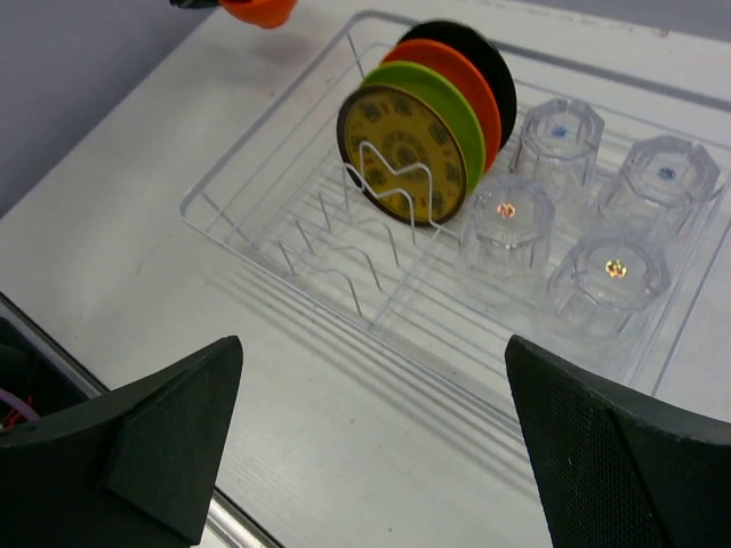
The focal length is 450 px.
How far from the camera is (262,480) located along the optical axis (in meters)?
0.399

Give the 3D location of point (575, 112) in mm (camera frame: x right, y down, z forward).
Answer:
(167, -140, 371)

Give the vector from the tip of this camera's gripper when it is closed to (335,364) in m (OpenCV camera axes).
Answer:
(-0.037, 0.063, 0.285)

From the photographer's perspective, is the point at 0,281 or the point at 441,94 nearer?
the point at 441,94

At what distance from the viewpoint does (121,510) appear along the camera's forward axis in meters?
0.079

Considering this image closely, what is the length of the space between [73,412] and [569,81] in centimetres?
59.5

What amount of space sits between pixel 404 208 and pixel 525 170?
13.4 centimetres

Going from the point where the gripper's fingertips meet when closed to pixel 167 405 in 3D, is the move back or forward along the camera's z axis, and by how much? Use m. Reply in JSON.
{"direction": "back", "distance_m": 0.054}

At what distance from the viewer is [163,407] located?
94 millimetres

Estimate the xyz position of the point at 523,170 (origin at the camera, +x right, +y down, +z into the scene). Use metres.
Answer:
(0.129, -0.096, 0.389)

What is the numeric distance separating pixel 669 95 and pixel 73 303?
72.8cm

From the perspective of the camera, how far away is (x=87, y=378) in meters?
0.478

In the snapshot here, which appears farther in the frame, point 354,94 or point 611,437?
point 354,94

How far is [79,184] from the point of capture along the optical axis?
0.620 metres

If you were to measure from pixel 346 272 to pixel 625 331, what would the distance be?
10.65 inches

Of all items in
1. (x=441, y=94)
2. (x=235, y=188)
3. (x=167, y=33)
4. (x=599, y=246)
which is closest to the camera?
(x=599, y=246)

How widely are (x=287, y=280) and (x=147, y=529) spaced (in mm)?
403

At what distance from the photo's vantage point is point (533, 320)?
1.361 feet

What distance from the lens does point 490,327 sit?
1.383 ft

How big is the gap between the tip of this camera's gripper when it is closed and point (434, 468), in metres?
0.272

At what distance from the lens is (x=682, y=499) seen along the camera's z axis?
65mm

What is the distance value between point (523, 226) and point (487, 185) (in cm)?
4.6

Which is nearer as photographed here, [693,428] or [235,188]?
[693,428]

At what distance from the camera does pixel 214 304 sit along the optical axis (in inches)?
19.29

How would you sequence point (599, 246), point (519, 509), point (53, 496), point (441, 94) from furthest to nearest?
point (441, 94)
point (519, 509)
point (599, 246)
point (53, 496)

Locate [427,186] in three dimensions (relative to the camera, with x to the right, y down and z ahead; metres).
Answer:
(0.051, -0.092, 0.435)

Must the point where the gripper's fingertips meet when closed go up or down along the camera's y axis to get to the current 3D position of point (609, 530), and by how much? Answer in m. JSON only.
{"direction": "down", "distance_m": 0.030}
